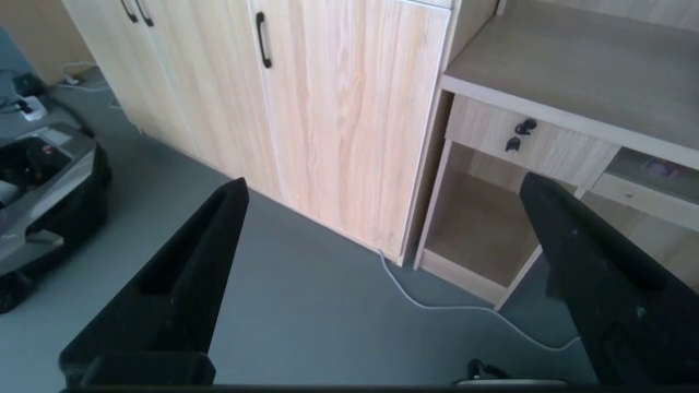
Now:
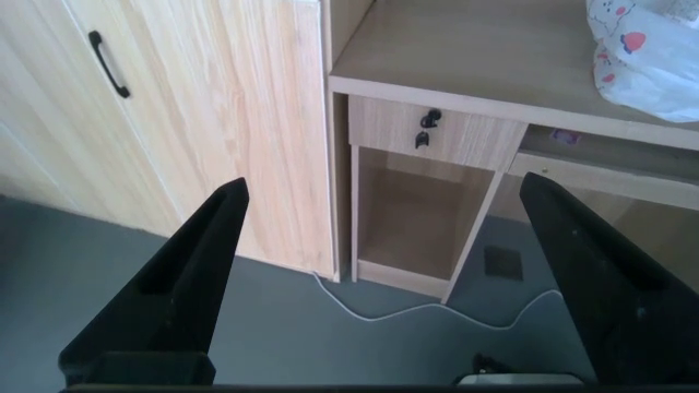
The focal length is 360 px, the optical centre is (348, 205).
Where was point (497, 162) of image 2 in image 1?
[582, 178]
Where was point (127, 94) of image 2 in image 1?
[269, 65]
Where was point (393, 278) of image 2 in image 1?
[453, 274]
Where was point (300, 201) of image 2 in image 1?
[387, 182]
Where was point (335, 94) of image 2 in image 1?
[443, 91]
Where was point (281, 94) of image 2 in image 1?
[396, 84]
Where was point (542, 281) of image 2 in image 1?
hidden
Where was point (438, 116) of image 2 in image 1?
[533, 125]
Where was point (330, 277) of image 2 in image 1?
[394, 260]
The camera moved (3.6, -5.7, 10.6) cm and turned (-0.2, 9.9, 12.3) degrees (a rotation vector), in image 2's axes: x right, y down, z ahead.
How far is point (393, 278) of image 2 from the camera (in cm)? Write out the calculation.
Match in image 1: (453, 274)
Lens distortion: small
With the camera's turn undone = (453, 274) rotated by (0.2, -9.9, -12.3) degrees = (400, 254)
Parallax in y = 254 - 278 = -24 px
Pixels from centre = 254 - 205 = 49 px
Depth = (focal length * move down - pixels from centre * move ahead) / parallax = (360 * (-5.7) - 49 * 10.6) / (-24) = (-2052 - 519.4) / (-24) = -2571.4 / (-24) = 107.1 cm
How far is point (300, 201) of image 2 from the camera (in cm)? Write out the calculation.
Match in image 1: (387, 182)
Lens distortion: small
With the camera's turn undone = (387, 182) rotated by (0.2, -9.9, -12.3) degrees = (319, 180)
Parallax in y = 180 - 201 = -21 px
Pixels from centre = 180 - 205 = -25 px
Depth = (focal length * move down - pixels from centre * move ahead) / parallax = (360 * (-5.7) - (-25) * 10.6) / (-21) = (-2052 - (-265)) / (-21) = -1787 / (-21) = 85.1 cm
